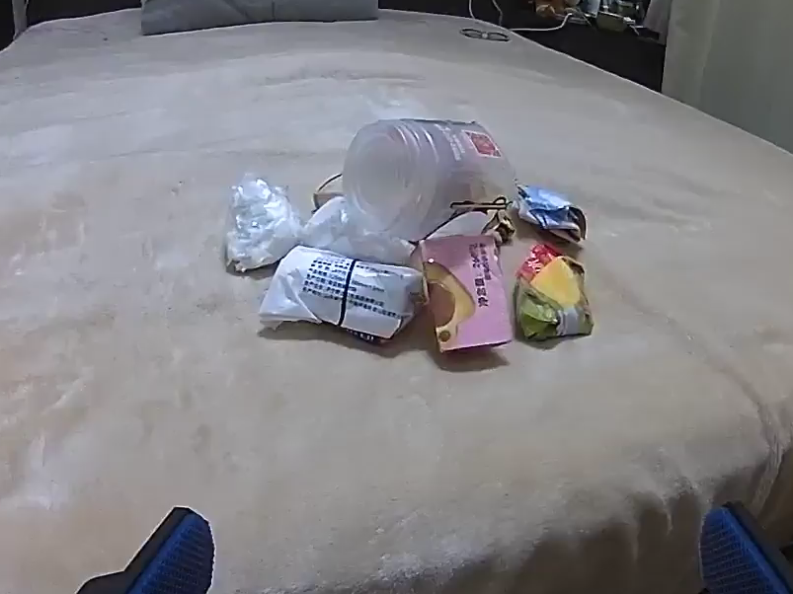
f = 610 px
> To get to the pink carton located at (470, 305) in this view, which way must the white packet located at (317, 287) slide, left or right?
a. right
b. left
a
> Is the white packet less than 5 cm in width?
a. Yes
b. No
a
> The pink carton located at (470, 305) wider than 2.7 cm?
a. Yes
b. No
a
